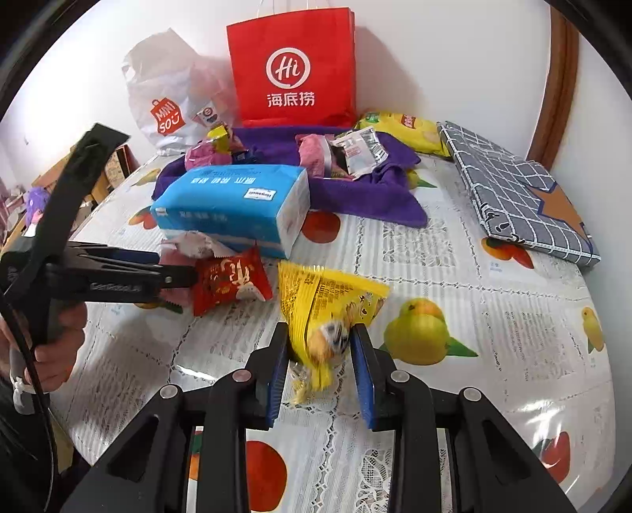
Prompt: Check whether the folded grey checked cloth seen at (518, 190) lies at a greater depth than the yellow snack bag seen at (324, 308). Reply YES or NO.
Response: YES

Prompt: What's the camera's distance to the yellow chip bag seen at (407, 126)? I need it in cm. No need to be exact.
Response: 39 centimetres

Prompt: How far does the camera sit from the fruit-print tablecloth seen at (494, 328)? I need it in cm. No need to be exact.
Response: 17 centimetres

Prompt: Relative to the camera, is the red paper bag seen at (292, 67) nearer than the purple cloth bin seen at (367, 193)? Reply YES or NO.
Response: NO

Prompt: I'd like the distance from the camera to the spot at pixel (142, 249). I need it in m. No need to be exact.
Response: 0.25 metres

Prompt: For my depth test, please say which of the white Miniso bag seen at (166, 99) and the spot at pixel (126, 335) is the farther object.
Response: The white Miniso bag seen at (166, 99)

